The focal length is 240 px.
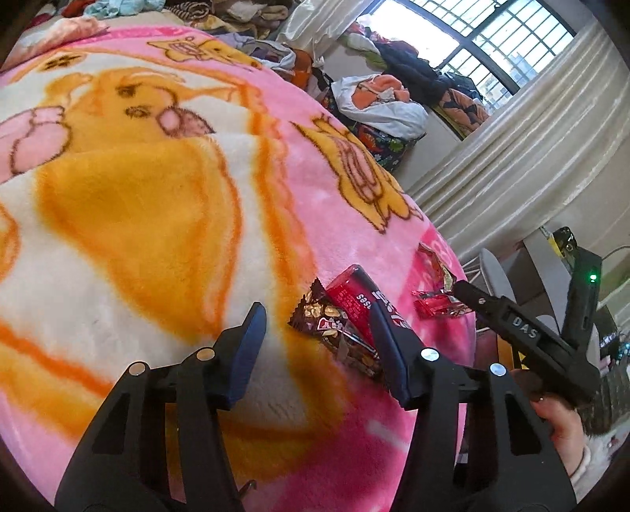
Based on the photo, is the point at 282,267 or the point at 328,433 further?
the point at 282,267

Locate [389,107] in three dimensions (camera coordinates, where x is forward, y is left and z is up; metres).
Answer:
(0.881, -0.321, 0.618)

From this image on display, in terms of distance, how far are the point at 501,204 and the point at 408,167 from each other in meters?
0.611

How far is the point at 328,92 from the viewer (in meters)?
1.000

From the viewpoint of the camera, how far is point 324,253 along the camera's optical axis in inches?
6.57

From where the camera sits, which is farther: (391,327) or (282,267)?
(282,267)

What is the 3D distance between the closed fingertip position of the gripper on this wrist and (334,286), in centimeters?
1.9

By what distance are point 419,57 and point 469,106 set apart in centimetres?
61.5

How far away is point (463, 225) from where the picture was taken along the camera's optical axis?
1.250m

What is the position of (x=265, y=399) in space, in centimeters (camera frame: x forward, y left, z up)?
(9.4, 2.3, -6.8)

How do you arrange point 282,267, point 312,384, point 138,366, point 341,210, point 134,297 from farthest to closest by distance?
point 341,210, point 282,267, point 312,384, point 134,297, point 138,366

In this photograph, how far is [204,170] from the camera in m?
0.131

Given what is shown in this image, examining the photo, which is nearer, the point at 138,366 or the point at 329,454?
the point at 138,366

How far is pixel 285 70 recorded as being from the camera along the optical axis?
0.991 metres

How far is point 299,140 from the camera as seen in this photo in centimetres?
21.6

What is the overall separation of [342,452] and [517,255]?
158.2 centimetres

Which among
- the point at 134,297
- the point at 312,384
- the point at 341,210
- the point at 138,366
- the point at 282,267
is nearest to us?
the point at 138,366

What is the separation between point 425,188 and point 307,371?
131.4cm

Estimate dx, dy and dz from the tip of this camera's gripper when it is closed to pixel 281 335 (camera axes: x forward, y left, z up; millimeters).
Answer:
(-16, 16, -7)

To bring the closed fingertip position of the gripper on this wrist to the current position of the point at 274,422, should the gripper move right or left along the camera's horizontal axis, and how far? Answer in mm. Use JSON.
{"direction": "left", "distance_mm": 18}

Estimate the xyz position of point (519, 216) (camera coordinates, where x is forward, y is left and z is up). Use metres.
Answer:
(0.955, -1.108, 0.183)

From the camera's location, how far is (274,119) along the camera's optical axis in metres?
0.215

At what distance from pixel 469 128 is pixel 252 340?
1.500 metres

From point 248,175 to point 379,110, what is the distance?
0.971m

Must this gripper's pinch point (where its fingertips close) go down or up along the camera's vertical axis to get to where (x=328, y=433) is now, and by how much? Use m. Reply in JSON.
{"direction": "down", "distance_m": 0.058}

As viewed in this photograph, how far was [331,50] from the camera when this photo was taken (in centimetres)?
123.1

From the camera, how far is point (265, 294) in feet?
0.392
